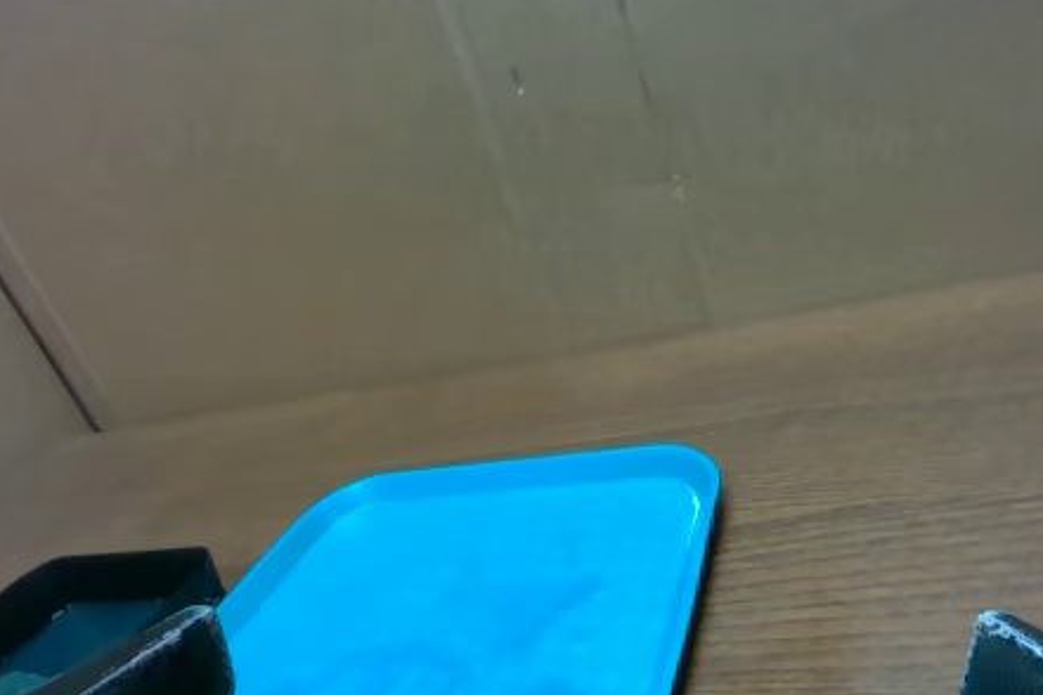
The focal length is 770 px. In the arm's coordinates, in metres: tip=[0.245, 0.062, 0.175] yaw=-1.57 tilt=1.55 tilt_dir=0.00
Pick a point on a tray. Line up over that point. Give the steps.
Tray: pixel (455, 618)
Where the gripper would land: below the picture
Error right in the picture: about -0.138 m
Error up in the picture: about 0.236 m
Picture right, in the arm's axes = (cos(yaw), sin(yaw)) = (cos(-1.57), sin(-1.57)) = (0.001, -1.000)
Picture up, in the arm's axes = (-sin(yaw), cos(yaw)) = (1.000, 0.001)
Move = error right * picture right + error up * picture up = -0.138 * (0.001, -1.000) + 0.236 * (1.000, 0.001) = (0.236, 0.138) m
New position = tip + move = (0.245, 0.062) + (0.236, 0.138) = (0.481, 0.200) m
Length of the move = sqrt(0.236^2 + 0.138^2) = 0.273 m
Lined up before moving (within 0.02 m)? 0.273 >= 0.02, so no
